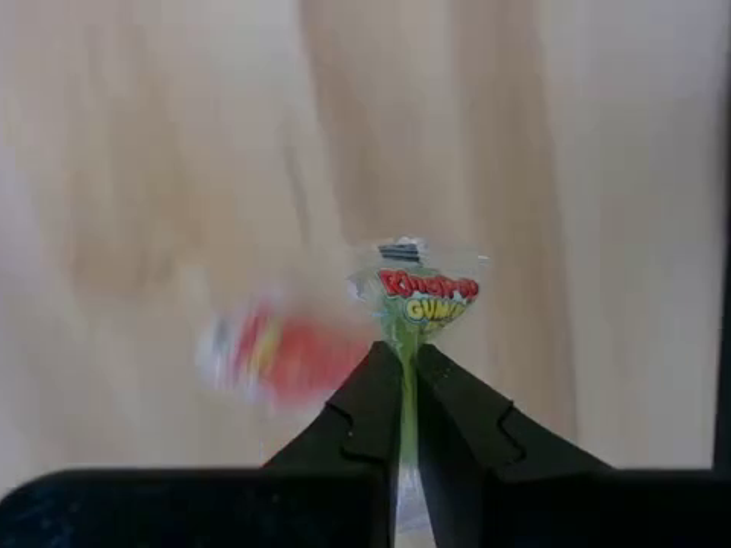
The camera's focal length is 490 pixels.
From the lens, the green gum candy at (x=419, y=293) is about 104 mm away.
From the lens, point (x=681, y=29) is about 162 mm away.
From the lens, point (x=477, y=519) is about 62 mm away.
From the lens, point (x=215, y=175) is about 152 mm away.
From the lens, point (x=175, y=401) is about 170 mm away.
